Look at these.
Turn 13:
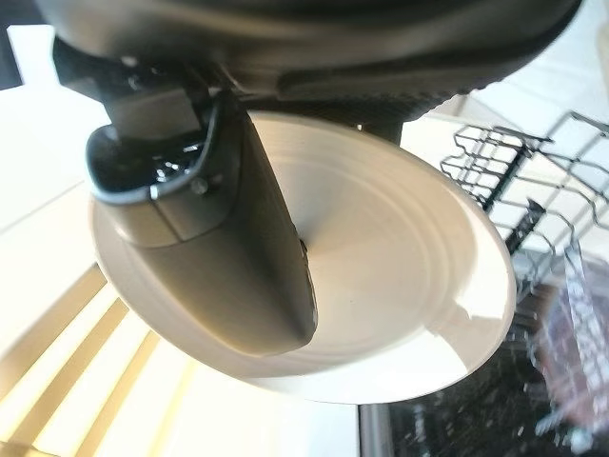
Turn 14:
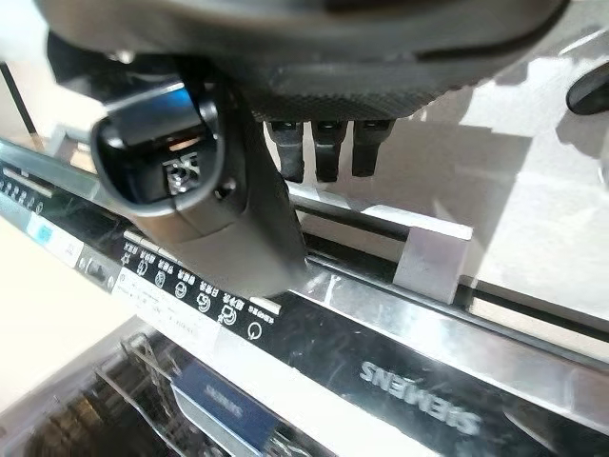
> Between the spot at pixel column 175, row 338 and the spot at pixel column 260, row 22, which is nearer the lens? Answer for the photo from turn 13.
the spot at pixel column 260, row 22
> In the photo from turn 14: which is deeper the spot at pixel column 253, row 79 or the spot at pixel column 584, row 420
the spot at pixel column 584, row 420
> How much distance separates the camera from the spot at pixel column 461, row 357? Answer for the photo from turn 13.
15.3 centimeters
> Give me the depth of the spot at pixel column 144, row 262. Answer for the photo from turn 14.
18.3 centimeters
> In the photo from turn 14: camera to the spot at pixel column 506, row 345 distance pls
9.6 centimeters
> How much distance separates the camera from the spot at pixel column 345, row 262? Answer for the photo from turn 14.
13.8 centimeters
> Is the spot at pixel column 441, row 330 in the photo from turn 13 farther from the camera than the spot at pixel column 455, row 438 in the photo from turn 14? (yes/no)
yes
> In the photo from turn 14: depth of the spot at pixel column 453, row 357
10.4 centimeters
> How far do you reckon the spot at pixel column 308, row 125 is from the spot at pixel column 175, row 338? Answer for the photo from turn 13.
16.2 centimeters
